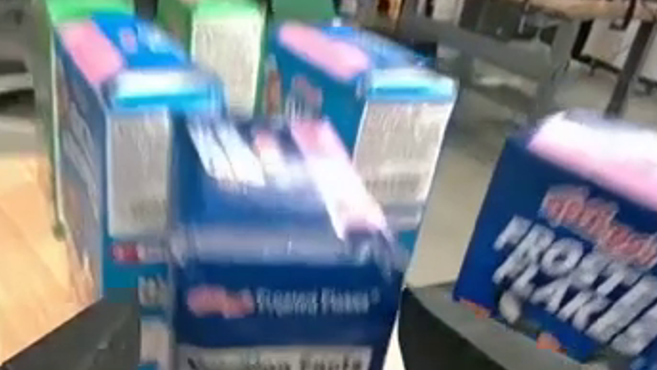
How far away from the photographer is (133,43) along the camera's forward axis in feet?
0.646

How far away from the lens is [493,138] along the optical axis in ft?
12.126

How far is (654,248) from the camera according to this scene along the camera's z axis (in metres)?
0.150

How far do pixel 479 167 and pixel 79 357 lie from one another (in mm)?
3287

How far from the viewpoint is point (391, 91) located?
0.209 meters

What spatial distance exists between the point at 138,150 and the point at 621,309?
128 millimetres

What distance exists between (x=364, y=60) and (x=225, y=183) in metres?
0.132

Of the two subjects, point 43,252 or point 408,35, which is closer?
point 43,252

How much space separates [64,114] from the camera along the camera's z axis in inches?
8.61

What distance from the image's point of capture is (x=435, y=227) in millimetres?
2613

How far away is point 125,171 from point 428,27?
3.723 m

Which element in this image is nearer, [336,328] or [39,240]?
[336,328]

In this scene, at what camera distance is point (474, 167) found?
10.683ft

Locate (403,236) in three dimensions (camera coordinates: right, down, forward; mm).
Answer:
(27, 20, 241)

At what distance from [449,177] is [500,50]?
2.613 ft

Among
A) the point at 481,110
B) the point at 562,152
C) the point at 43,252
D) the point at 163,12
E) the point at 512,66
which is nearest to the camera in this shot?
the point at 562,152

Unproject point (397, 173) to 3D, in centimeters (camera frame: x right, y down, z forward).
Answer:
(2.3, -0.4, 22.5)

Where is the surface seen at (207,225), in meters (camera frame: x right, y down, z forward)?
(-0.018, 0.006, 0.090)

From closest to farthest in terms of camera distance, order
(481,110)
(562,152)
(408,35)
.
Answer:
(562,152), (408,35), (481,110)

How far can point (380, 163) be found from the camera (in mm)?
221

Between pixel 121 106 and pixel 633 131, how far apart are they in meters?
0.136

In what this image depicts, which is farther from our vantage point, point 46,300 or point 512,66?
point 512,66

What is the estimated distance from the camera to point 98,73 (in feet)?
0.579
